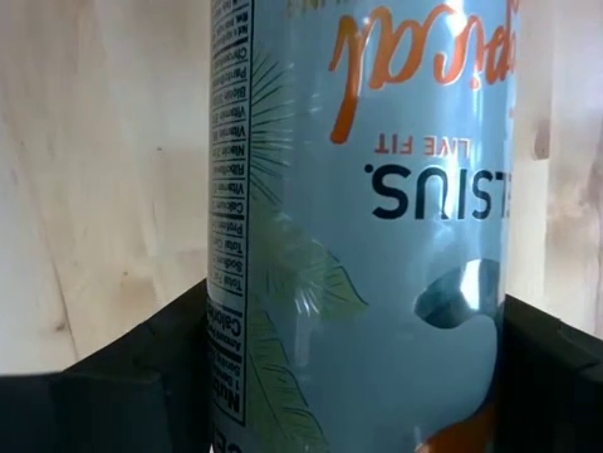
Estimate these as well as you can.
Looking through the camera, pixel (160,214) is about 201 mm away.
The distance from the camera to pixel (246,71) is 66 mm.
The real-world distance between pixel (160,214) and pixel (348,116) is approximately 161 mm.
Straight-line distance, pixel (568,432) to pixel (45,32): 222 mm.
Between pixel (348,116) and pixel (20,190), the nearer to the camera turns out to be pixel (348,116).
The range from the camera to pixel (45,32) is 176 mm.
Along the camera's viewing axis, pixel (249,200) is 66 mm out.
